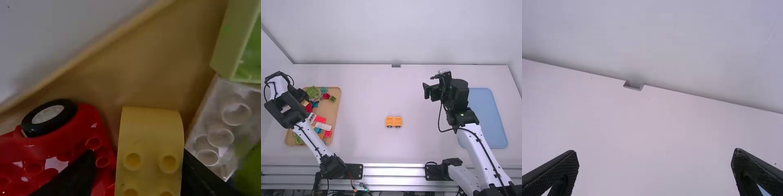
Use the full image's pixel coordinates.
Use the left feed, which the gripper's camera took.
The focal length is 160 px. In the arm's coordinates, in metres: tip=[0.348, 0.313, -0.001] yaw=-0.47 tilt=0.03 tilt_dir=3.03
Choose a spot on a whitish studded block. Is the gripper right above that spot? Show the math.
Whitish studded block: at (220, 135)
Going straight down, the gripper lands at: (134, 157)
Error right in the picture ≈ 0.051 m
Error up in the picture ≈ 0.012 m
Picture right, in the arm's axes = (cos(yaw), sin(yaw)) = (cos(-0.47), sin(-0.47)) = (0.892, -0.453)
Picture up, in the arm's axes = (-sin(yaw), cos(yaw)) = (0.453, 0.892)
Move = error right × picture right + error up × picture up = 0.051 × (0.892, -0.453) + 0.012 × (0.453, 0.892) = (0.051, -0.012) m
Target = tip + move = (0.348, 0.313) + (0.051, -0.012) = (0.399, 0.301) m
Length of the move = √(0.051² + (-0.012)²) = 0.052 m
Lined up (within 0.02 m)? 0.052 ≥ 0.02, so no
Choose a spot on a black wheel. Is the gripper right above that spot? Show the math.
Black wheel: at (49, 117)
Going straight down, the gripper lands at: (134, 157)
Error right in the picture ≈ -0.041 m
Error up in the picture ≈ 0.032 m
Picture right, in the arm's axes = (cos(yaw), sin(yaw)) = (cos(-0.47), sin(-0.47)) = (0.892, -0.453)
Picture up, in the arm's axes = (-sin(yaw), cos(yaw)) = (0.453, 0.892)
Move = error right × picture right + error up × picture up = -0.041 × (0.892, -0.453) + 0.032 × (0.453, 0.892) = (-0.022, 0.047) m
Target = tip + move = (0.348, 0.313) + (-0.022, 0.047) = (0.326, 0.360) m
Length of the move = √((-0.022)² + 0.047²) = 0.052 m
Lined up (within 0.02 m)? 0.052 ≥ 0.02, so no
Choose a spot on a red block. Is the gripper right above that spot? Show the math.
Red block: at (77, 130)
Going straight down, the gripper lands at: (134, 157)
Error right in the picture ≈ -0.028 m
Error up in the picture ≈ 0.026 m
Picture right, in the arm's axes = (cos(yaw), sin(yaw)) = (cos(-0.47), sin(-0.47)) = (0.892, -0.453)
Picture up, in the arm's axes = (-sin(yaw), cos(yaw)) = (0.453, 0.892)
Move = error right × picture right + error up × picture up = -0.028 × (0.892, -0.453) + 0.026 × (0.453, 0.892) = (-0.013, 0.036) m
Target = tip + move = (0.348, 0.313) + (-0.013, 0.036) = (0.335, 0.349) m
Length of the move = √((-0.013)² + 0.036²) = 0.038 m
Lined up (within 0.02 m)? 0.038 ≥ 0.02, so no
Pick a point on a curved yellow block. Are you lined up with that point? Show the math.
Curved yellow block: at (150, 127)
Going straight down, the gripper lands at: (134, 157)
Error right in the picture ≈ 0.008 m
Error up in the picture ≈ 0.026 m
Picture right, in the arm's axes = (cos(yaw), sin(yaw)) = (cos(-0.47), sin(-0.47)) = (0.892, -0.453)
Picture up, in the arm's axes = (-sin(yaw), cos(yaw)) = (0.453, 0.892)
Move = error right × picture right + error up × picture up = 0.008 × (0.892, -0.453) + 0.026 × (0.453, 0.892) = (0.019, 0.020) m
Target = tip + move = (0.348, 0.313) + (0.019, 0.020) = (0.367, 0.333) m
Length of the move = √(0.019² + 0.020²) = 0.028 m
Lined up (within 0.02 m)? 0.028 ≥ 0.02, so no
